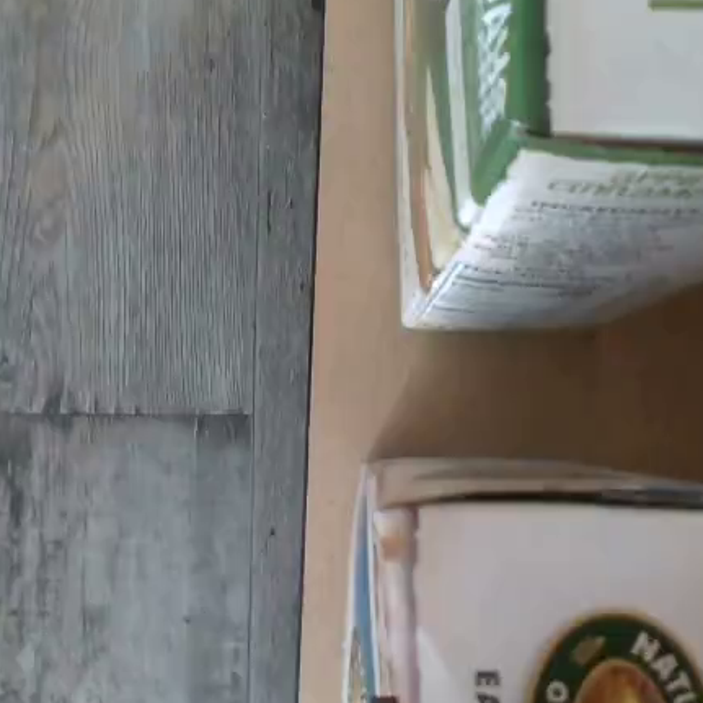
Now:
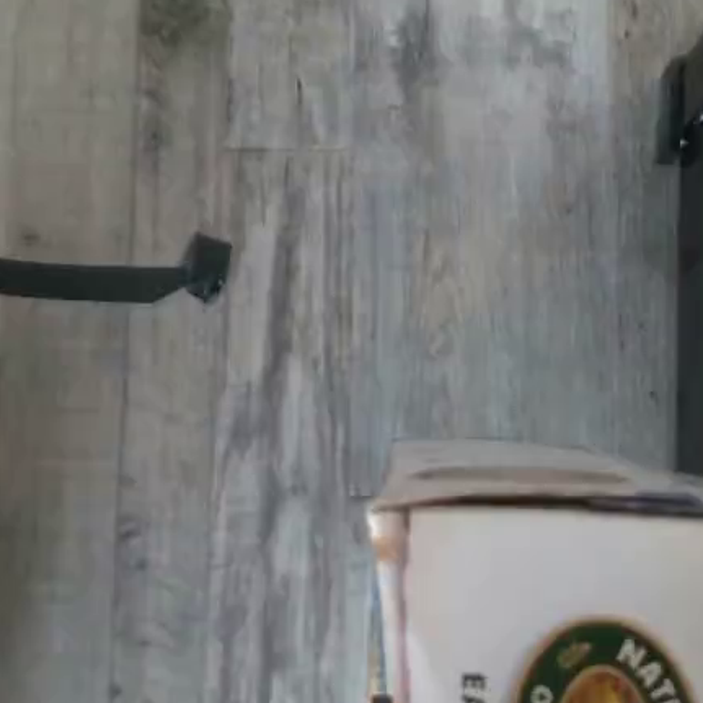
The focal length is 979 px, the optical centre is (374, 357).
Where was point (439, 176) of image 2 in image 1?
[53, 20]
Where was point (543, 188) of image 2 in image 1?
[181, 36]
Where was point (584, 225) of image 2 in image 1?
[229, 82]
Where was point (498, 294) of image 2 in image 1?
[121, 164]
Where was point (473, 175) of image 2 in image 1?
[96, 19]
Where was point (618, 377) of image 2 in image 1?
[265, 266]
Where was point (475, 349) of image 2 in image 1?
[91, 232]
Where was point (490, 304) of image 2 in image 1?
[111, 176]
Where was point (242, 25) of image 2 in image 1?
out of view
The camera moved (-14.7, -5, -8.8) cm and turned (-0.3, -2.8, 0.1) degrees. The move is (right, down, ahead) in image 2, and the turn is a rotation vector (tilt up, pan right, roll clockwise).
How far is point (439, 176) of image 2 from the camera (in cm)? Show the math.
Match in image 1: (53, 20)
Lens distortion: small
Without the rotation = (53, 20) rotated by (0.3, 2.8, -0.1) degrees = (104, 20)
Parallax in x = 104 - 439 = -335 px
Pixels from centre = 104 - 374 = -270 px
Depth = (focal length * move right - pixels from centre * move ahead) / parallax = (979 * (-14.7) - (-270) * (-8.8)) / (-335) = (-14391.3 - 2376) / (-335) = -16767.3 / (-335) = 50.1 cm
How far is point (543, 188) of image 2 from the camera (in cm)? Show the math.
Match in image 1: (181, 36)
Lens distortion: small
Without the rotation = (181, 36) rotated by (0.3, 2.8, -0.1) degrees = (229, 33)
Parallax in x = 229 - 543 = -314 px
Pixels from centre = 229 - 374 = -145 px
Depth = (focal length * move right - pixels from centre * move ahead) / parallax = (979 * (-14.7) - (-145) * (-8.8)) / (-314) = (-14391.3 - 1276) / (-314) = -15667.3 / (-314) = 49.9 cm
